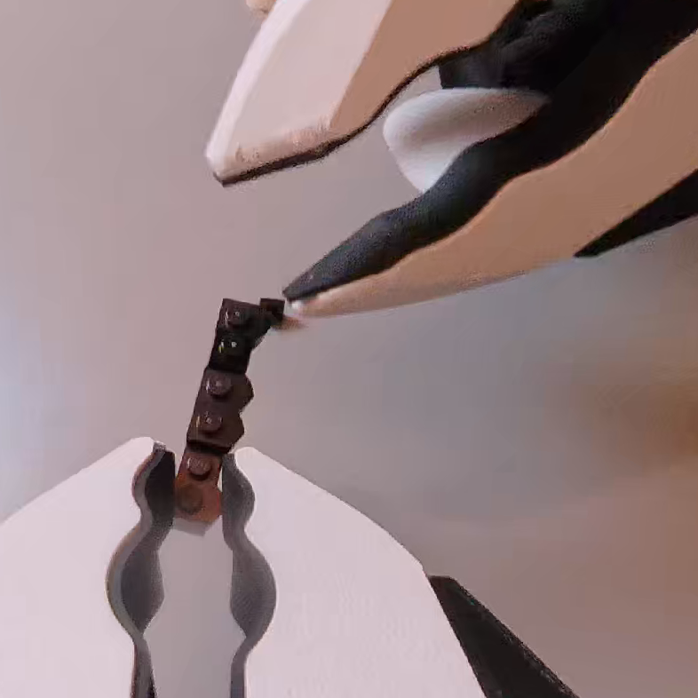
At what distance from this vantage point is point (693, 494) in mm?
228

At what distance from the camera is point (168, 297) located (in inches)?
9.35

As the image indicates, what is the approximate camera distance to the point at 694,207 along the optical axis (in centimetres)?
16.6

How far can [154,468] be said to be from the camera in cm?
11.3

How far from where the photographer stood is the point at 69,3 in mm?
299

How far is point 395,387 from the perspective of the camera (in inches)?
9.15

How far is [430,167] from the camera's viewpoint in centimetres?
17.5

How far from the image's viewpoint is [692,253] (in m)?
0.273

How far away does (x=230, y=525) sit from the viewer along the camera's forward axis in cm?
11.2
